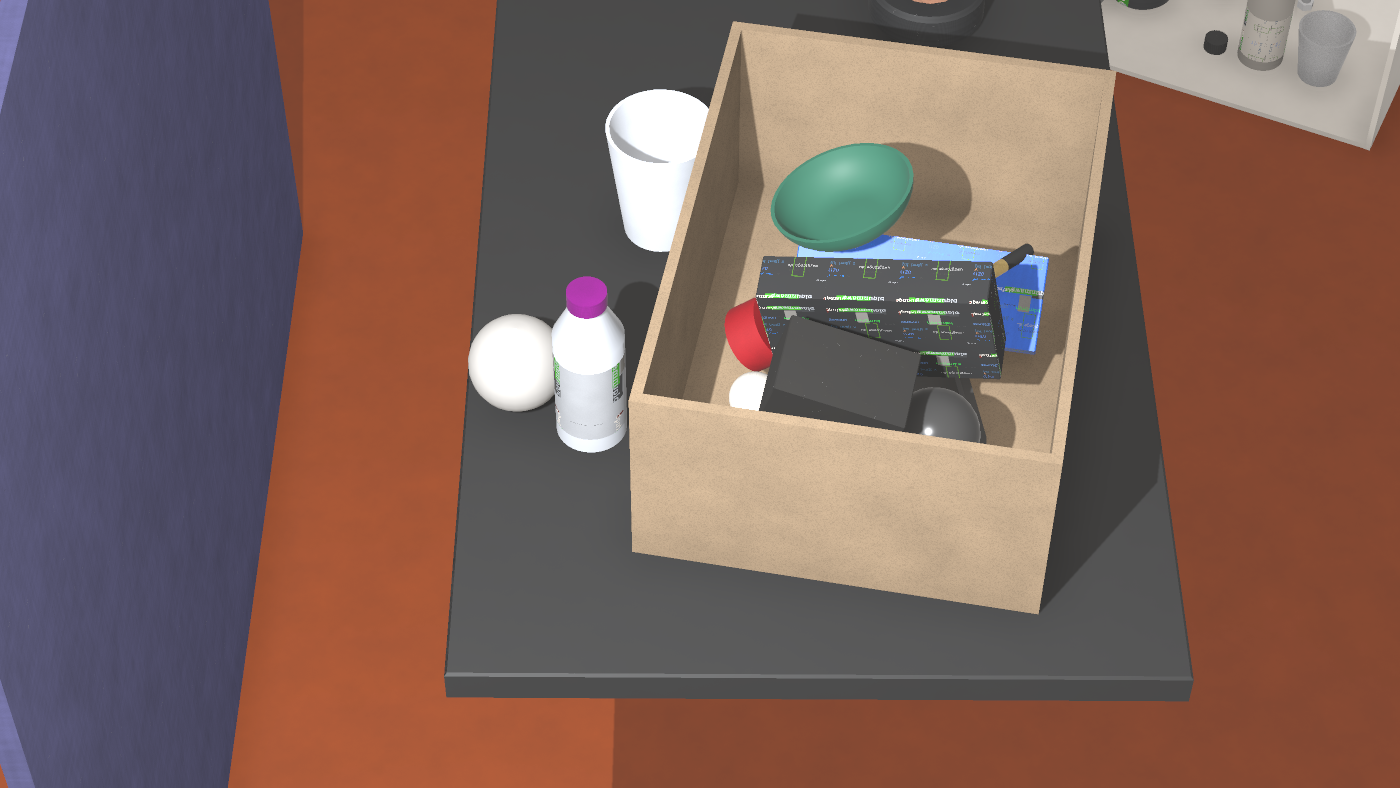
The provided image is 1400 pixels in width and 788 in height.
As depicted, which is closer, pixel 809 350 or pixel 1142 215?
pixel 809 350

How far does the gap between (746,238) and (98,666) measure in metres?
0.637

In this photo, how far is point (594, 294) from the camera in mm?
2011

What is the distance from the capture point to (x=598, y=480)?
82.29 inches

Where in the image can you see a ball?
(513, 362)

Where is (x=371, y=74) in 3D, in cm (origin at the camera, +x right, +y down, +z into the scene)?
(-43.0, -41.8, 363.8)

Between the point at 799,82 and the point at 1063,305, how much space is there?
0.274 metres

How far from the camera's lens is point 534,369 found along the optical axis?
2084 millimetres

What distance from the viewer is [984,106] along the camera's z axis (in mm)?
2181

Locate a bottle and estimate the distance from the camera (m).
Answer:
[589,369], 2.036 m

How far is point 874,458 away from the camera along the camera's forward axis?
75.35 inches

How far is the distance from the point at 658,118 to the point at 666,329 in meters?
0.292

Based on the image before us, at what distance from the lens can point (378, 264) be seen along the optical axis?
3.413 m

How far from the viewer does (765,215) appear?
2270 mm

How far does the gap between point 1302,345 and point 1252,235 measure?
0.187 m

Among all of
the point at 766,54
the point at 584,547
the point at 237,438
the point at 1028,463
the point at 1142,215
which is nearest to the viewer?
the point at 1028,463

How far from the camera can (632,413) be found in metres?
1.927

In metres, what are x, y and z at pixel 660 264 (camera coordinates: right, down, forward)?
(-0.032, -0.104, 2.237)

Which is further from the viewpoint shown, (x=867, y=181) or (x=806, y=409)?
(x=867, y=181)
